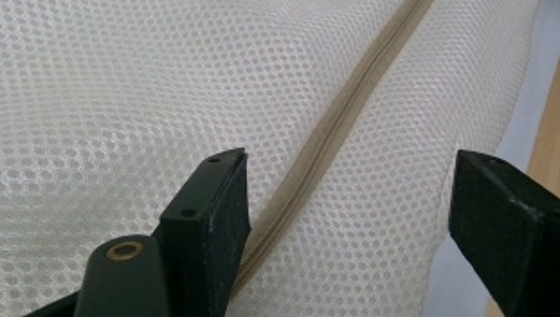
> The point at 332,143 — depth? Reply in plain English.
It's about 0.166 m away.
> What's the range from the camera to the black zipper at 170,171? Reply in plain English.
I don't see the black zipper anywhere in the frame.
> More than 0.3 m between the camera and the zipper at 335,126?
no
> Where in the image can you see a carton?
I don't see a carton.
